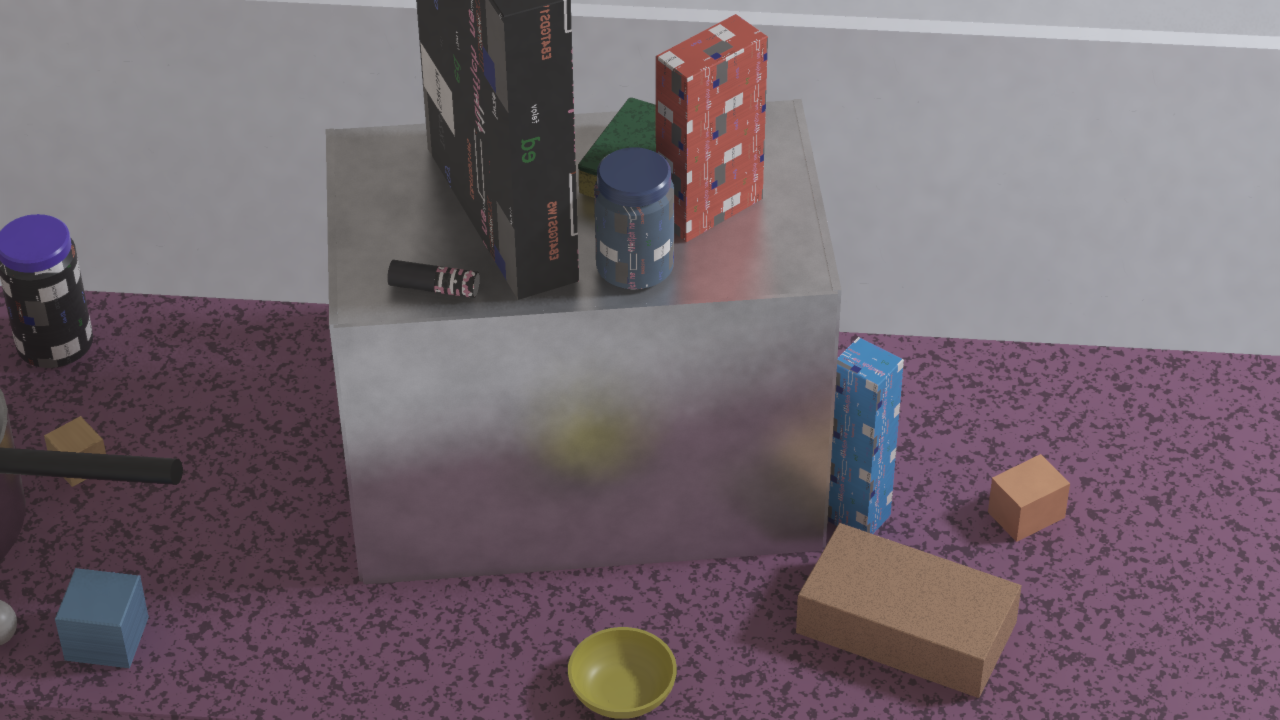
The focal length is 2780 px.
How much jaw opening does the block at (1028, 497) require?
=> 0.07 m.
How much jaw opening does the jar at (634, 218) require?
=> 0.06 m.
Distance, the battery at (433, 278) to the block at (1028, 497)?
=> 0.57 m.
